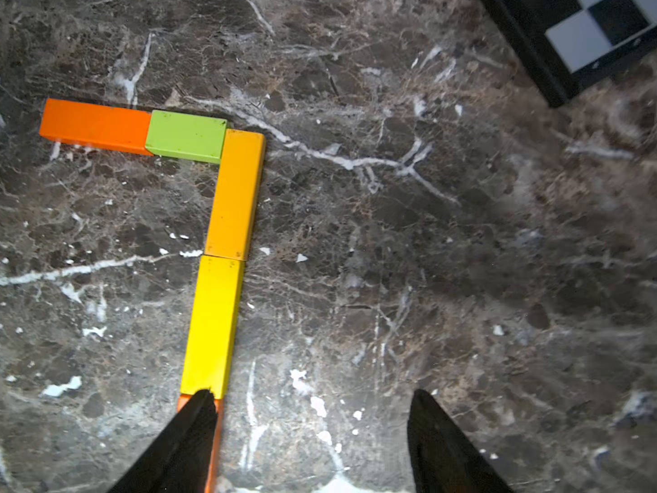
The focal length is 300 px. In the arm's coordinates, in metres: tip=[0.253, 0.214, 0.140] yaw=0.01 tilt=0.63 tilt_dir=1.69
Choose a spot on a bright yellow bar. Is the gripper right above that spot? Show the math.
Bright yellow bar: pixel (208, 347)
Spot straight below the gripper: (323, 333)
Gap right in the image ≈ -0.080 m
Gap up in the image ≈ -0.008 m
Image right, in the arm's axes = (cos(yaw), sin(yaw)) = (cos(0.01), sin(0.01)) = (1.000, 0.010)
Image up, in the arm's axes = (-sin(yaw), cos(yaw)) = (-0.010, 1.000)
Move = gap right × image right + gap up × image up = -0.080 × (1.000, 0.010) + (-0.008) × (-0.010, 1.000) = (-0.080, -0.009) m
Target = tip + move = (0.253, 0.214) + (-0.080, -0.009) = (0.173, 0.205) m
Distance to move = √((-0.080)² + (-0.009)²) = 0.081 m
Lined up (within 0.02 m)? 0.081 ≥ 0.02, so no
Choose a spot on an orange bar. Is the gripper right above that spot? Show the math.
Orange bar: pixel (76, 123)
Spot straight below the gripper: (323, 333)
Gap right in the image ≈ -0.195 m
Gap up in the image ≈ 0.148 m
Image right, in the arm's axes = (cos(yaw), sin(yaw)) = (cos(0.01), sin(0.01)) = (1.000, 0.010)
Image up, in the arm's axes = (-sin(yaw), cos(yaw)) = (-0.010, 1.000)
Move = gap right × image right + gap up × image up = -0.195 × (1.000, 0.010) + 0.148 × (-0.010, 1.000) = (-0.196, 0.146) m
Target = tip + move = (0.253, 0.214) + (-0.196, 0.146) = (0.057, 0.360) m
Distance to move = √((-0.196)² + 0.146²) = 0.244 m
Lined up (within 0.02 m)? 0.244 ≥ 0.02, so no
